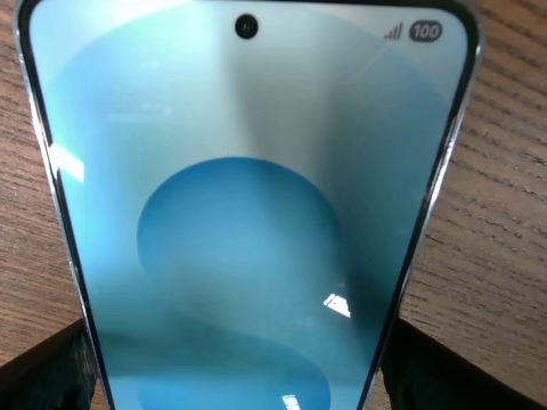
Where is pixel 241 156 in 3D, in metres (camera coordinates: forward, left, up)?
(0.065, 0.006, 0.008)

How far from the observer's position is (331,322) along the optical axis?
0.272ft

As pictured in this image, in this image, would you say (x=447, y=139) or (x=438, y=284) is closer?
(x=447, y=139)

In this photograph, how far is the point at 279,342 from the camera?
8.5 cm

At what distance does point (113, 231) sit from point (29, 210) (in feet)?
0.07

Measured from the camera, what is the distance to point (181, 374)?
0.287 ft

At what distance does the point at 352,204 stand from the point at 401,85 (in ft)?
0.07

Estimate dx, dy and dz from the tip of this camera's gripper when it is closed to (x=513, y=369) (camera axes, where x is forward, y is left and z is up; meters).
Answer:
(0.013, -0.075, -0.012)

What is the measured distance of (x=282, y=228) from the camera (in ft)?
0.23

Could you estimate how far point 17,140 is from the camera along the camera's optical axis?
68 mm

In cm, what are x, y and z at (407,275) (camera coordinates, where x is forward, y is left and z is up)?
(8.0, -2.8, -1.5)

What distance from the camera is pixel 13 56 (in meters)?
0.06

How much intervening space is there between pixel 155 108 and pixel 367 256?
0.05 meters

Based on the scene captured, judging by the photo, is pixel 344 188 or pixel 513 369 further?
pixel 513 369

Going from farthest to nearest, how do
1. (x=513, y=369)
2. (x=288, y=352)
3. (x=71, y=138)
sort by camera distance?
1. (x=513, y=369)
2. (x=288, y=352)
3. (x=71, y=138)

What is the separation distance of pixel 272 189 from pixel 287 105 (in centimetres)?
1.5

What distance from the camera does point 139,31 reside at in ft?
0.18

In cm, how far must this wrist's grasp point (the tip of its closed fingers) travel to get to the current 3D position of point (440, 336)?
5.2

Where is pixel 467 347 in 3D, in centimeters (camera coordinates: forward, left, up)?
(10.3, -5.2, -3.9)

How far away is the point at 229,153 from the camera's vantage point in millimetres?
64

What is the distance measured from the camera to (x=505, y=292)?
93 mm

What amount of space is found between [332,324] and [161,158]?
51 mm

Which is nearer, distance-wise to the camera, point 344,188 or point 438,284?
point 344,188

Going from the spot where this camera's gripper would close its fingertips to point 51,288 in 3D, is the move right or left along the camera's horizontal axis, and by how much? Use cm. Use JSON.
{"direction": "left", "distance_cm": 4.6}

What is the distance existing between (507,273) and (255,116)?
72mm

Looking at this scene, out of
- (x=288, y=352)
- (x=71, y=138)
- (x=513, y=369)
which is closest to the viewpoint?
(x=71, y=138)
